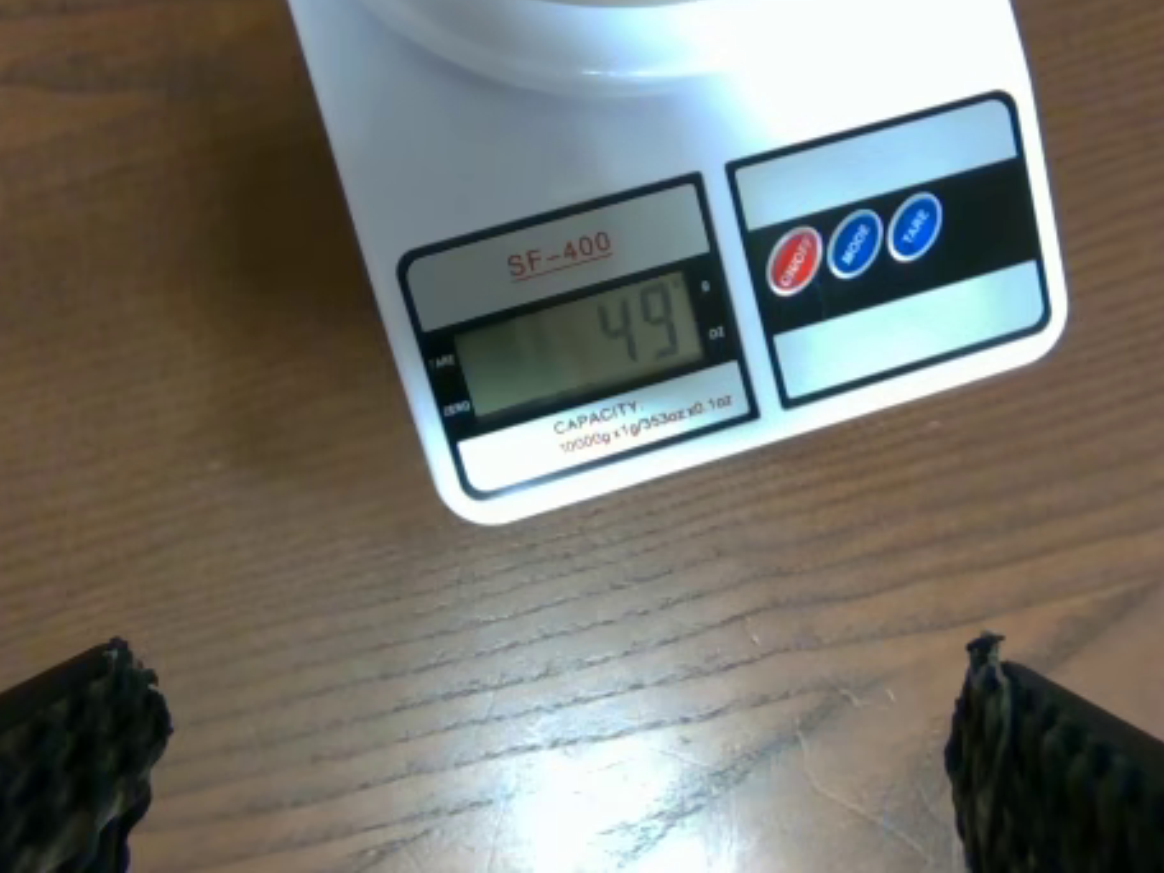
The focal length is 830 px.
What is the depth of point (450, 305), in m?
0.172
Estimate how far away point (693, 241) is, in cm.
17.7
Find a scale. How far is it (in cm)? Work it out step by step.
Pixel: (700, 197)
Opposite edges: (363, 247), (1022, 56)
Apparent span = √((1022 - 363)² + (247 - 56)²) = 686 px
True span ≈ 14.7 cm
Depth = focal length × true span / apparent span = 830 × 14.7 / 686 = 17.8 cm
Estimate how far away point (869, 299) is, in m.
0.183
